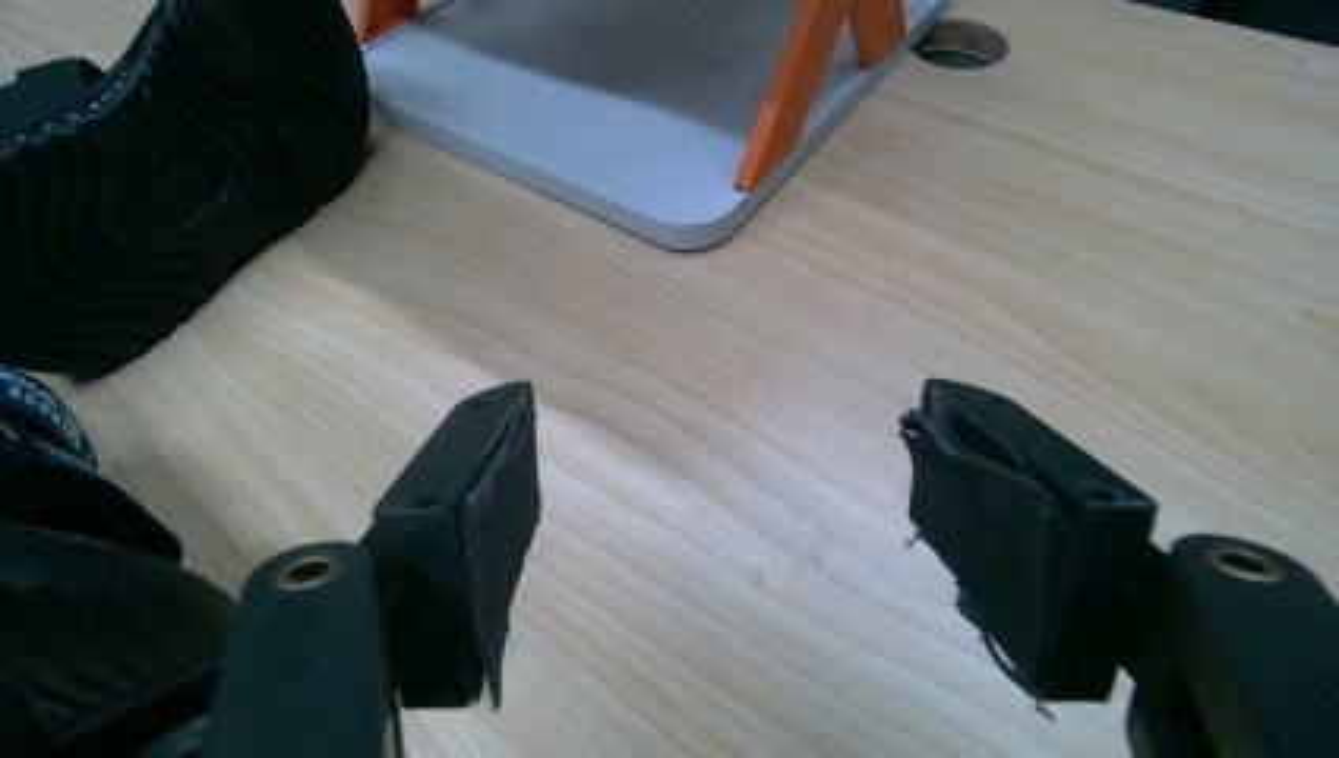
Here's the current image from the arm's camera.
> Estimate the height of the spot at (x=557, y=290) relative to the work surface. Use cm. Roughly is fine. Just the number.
0
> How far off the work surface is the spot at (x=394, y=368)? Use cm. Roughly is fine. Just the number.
0
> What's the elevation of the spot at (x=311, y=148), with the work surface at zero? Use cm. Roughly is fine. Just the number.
2
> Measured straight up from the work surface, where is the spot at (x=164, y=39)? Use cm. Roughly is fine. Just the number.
8
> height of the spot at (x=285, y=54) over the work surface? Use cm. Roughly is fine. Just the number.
6
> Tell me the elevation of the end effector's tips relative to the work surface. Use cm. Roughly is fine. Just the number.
9
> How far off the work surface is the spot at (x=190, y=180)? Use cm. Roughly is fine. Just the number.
4
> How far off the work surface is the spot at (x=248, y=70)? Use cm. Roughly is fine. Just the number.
6
